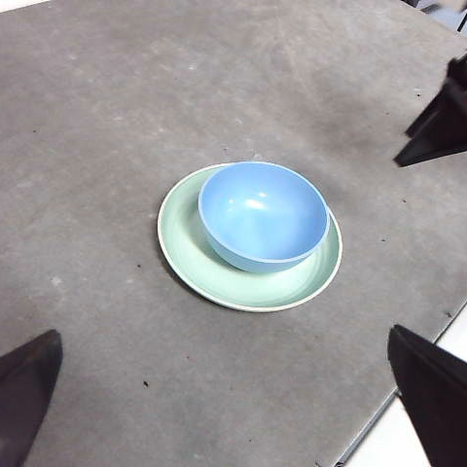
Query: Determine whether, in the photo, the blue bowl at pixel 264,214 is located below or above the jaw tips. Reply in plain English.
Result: The blue bowl at pixel 264,214 appears above the jaw tips in the photo.
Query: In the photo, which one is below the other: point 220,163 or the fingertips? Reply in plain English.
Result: In the photo, the fingertips are below point 220,163.
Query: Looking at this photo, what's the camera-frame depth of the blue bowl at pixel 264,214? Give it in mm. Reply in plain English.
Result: Roughly 507mm.
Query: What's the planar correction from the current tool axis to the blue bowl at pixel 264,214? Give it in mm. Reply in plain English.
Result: Move 41mm to the right and 85mm down.
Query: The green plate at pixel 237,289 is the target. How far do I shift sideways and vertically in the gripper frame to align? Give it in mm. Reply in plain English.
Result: It's 10mm to the right and 137mm down.
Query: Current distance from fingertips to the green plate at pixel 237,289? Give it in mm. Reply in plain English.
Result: approx 323mm
